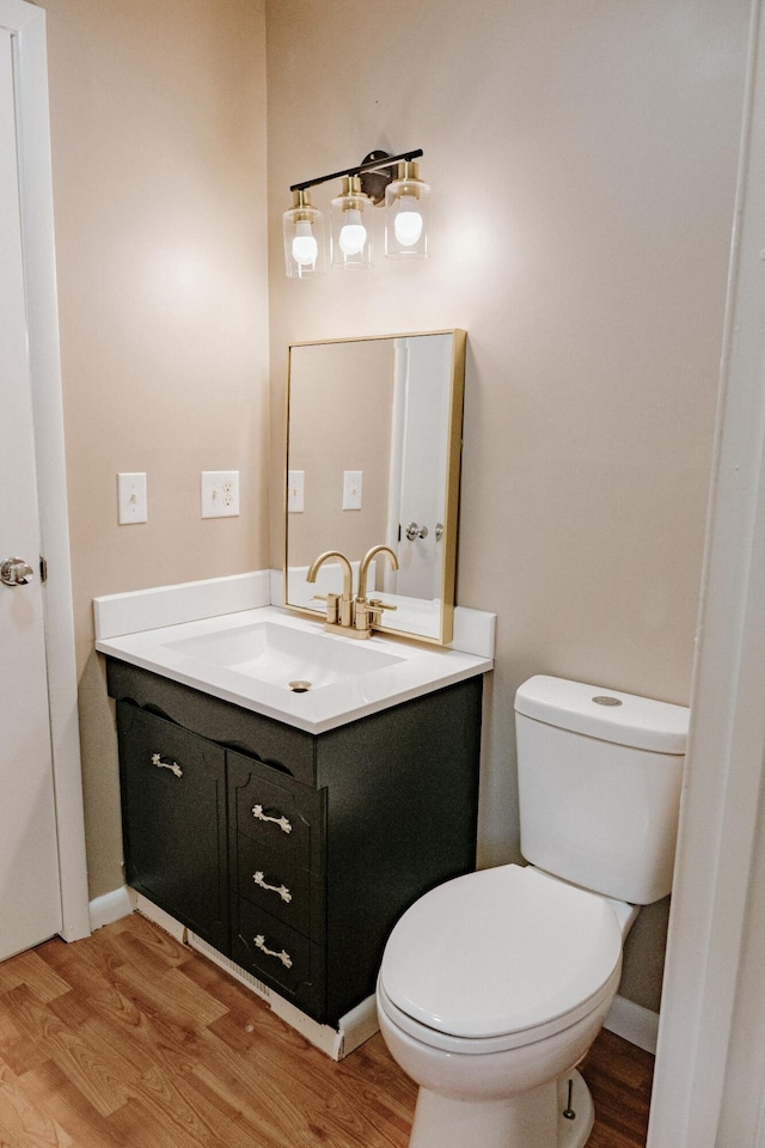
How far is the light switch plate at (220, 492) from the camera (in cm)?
211.1
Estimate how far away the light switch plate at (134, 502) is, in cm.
192.1
